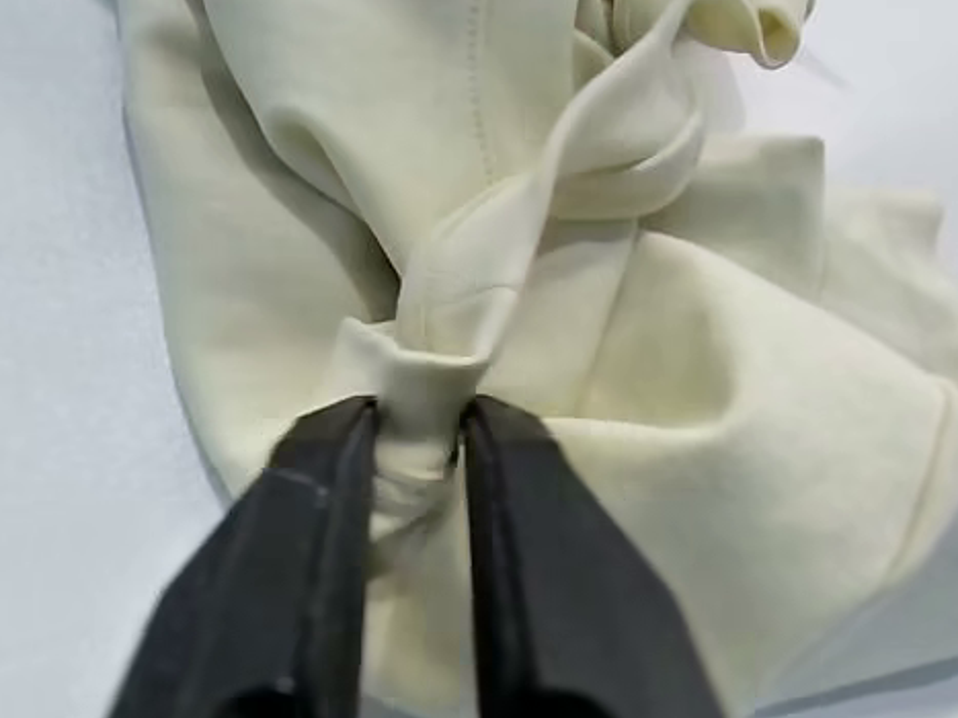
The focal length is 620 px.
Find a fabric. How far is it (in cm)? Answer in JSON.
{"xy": [437, 177], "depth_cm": 12.3}
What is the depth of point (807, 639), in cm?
10.0
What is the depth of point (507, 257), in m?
0.103
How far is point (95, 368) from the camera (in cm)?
12.3
